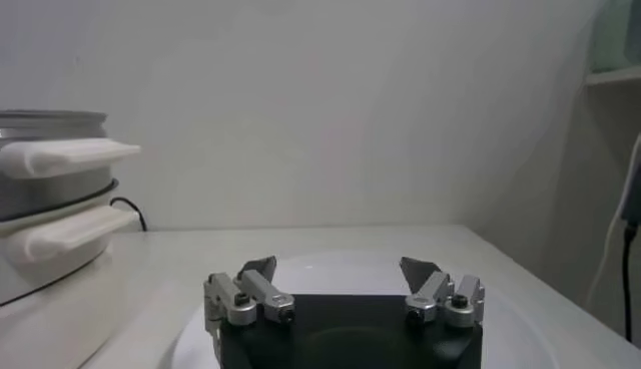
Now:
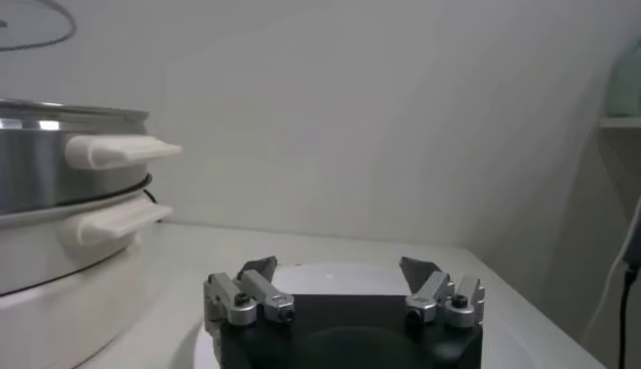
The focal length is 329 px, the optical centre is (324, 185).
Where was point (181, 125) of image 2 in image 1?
[155, 128]
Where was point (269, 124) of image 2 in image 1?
[246, 118]
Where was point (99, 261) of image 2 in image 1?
[63, 276]
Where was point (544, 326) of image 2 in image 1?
[546, 294]
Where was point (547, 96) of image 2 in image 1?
[529, 59]
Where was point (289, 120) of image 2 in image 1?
[266, 111]
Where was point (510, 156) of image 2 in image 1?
[497, 125]
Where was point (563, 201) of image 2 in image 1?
[555, 165]
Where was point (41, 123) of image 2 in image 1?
out of view
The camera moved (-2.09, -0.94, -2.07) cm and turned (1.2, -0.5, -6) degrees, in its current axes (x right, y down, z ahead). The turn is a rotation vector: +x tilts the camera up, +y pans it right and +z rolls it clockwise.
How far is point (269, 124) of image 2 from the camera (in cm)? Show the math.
Match in image 1: (246, 118)
Lens distortion: small
With the camera's turn undone = (246, 118) rotated by (-1.2, 0.5, 6) degrees = (256, 118)
Shift in x = 256 − 269 = -13 px
Pixels from centre = 256 − 324 = -68 px
Depth = (focal length × move right − pixels from centre × move ahead) ÷ shift = (329 × (-2.09) − (-68) × (-2.07)) ÷ (-13) = (-687.61 − 140.76) ÷ (-13) = -828.37 ÷ (-13) = 63.7 cm
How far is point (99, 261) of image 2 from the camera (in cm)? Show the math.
Match in image 1: (63, 276)
Lens distortion: small
With the camera's turn undone = (63, 276) rotated by (-1.2, 0.5, 6) degrees = (58, 255)
Shift in x = 58 − 99 = -41 px
Pixels from centre = 58 − 324 = -266 px
Depth = (focal length × move right − pixels from centre × move ahead) ÷ shift = (329 × (-2.09) − (-266) × (-2.07)) ÷ (-41) = (-687.61 − 550.62) ÷ (-41) = -1238.23 ÷ (-41) = 30.2 cm
